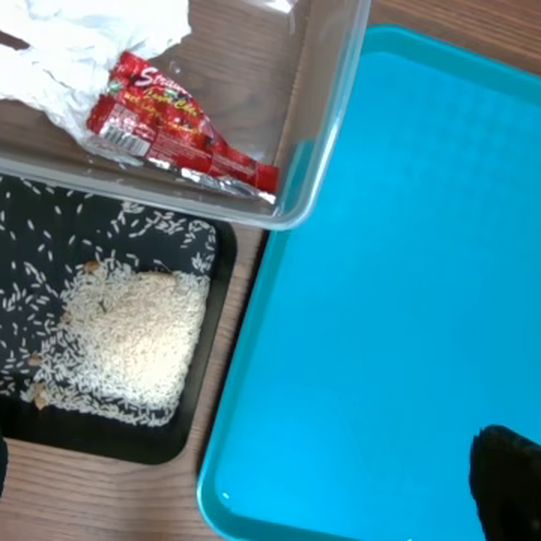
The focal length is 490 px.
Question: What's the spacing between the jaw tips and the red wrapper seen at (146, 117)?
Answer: 27.3 cm

